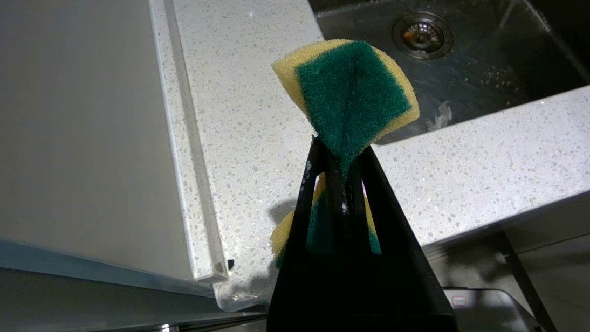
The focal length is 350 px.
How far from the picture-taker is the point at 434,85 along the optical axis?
59.1 centimetres

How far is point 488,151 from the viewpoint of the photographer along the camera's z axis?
29.3 centimetres

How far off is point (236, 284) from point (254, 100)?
0.16 metres

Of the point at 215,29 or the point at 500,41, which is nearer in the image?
the point at 215,29

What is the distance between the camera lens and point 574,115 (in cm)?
30.6

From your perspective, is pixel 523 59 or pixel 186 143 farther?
pixel 523 59

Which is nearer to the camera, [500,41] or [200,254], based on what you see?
[200,254]

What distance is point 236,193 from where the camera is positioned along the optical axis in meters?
0.29

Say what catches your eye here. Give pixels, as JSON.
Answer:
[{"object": "sponge", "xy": [349, 91]}]

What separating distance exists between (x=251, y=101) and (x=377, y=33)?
16.89 inches

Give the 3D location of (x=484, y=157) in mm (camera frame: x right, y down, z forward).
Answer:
(161, -7, 291)

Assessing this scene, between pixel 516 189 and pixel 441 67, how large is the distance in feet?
1.28

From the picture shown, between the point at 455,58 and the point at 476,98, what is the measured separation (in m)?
0.09

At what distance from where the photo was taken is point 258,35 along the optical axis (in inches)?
14.07

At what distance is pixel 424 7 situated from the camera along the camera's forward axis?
0.67 m

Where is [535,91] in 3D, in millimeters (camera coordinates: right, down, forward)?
(407, -127, 572)

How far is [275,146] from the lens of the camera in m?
0.30

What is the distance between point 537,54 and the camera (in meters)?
0.60
